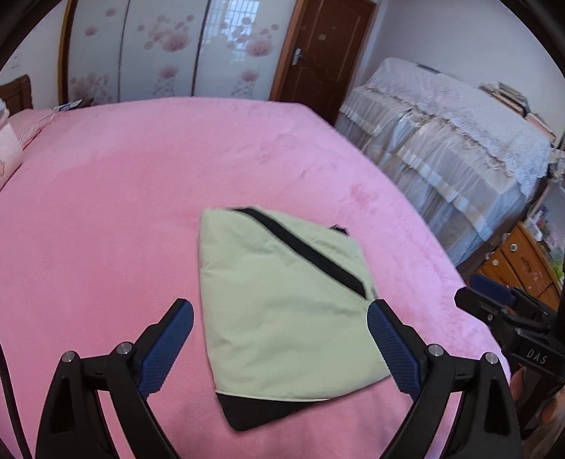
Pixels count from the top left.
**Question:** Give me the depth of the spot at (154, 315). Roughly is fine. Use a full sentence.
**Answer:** The distance between the lens and the spot at (154, 315) is 29 cm.

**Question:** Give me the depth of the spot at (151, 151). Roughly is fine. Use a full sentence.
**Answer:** The distance between the lens and the spot at (151, 151) is 63 cm.

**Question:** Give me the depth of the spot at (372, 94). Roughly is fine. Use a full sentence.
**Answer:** The distance between the lens and the spot at (372, 94) is 139 cm.

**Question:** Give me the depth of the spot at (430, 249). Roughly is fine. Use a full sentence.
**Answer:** The distance between the lens and the spot at (430, 249) is 56 cm.

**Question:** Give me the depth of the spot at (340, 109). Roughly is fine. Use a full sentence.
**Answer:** The distance between the lens and the spot at (340, 109) is 173 cm.

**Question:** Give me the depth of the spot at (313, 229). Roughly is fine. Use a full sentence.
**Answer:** The distance between the lens and the spot at (313, 229) is 43 cm.

